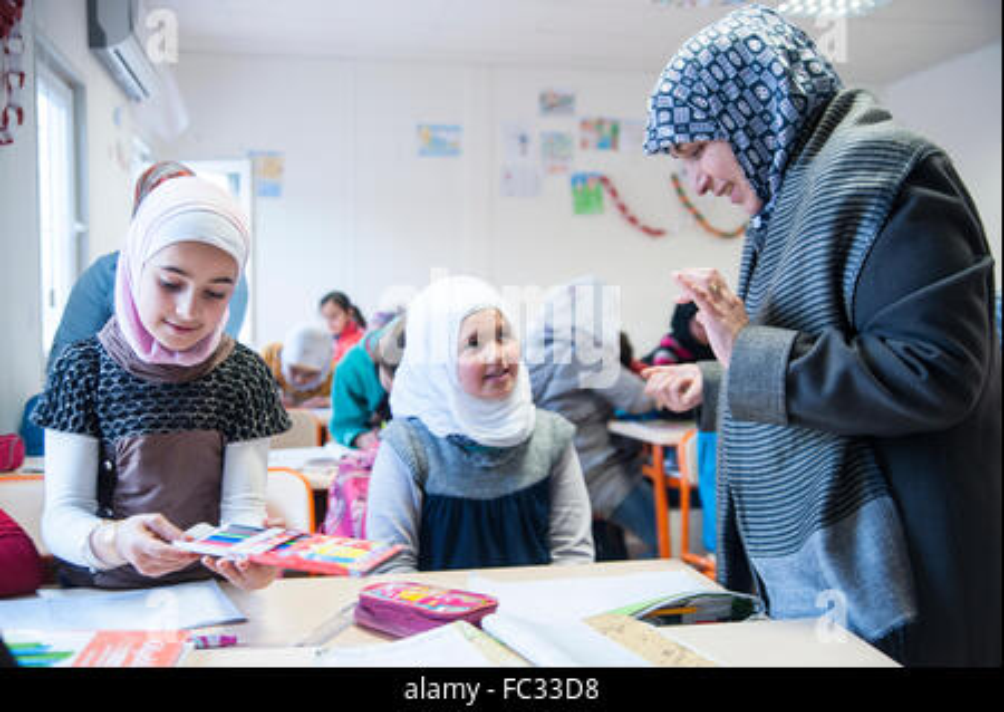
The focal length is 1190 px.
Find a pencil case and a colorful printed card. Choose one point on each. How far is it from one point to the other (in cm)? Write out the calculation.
Pencil case: at (418, 608), depth ≈ 179.6 cm
Colorful printed card: at (291, 550), depth ≈ 166.1 cm
Offset in the image plane ≈ 20.0 cm
Depth offset = 179.6 − 166.1 = 13.5 cm
Total distance = √(offset in the image plane² + depth offset²) = √(20.0² + 13.5²) = 24.1 cm
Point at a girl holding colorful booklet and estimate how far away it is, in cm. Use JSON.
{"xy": [159, 405], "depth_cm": 179.0}
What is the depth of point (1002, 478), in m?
1.821
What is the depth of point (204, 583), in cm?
192.4
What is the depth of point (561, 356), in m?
2.242
